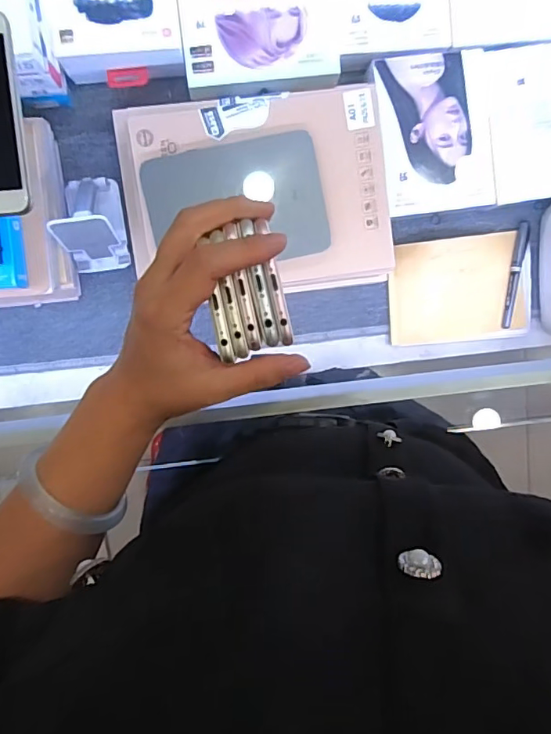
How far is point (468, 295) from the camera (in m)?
0.663
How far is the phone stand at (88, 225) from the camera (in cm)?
59.2
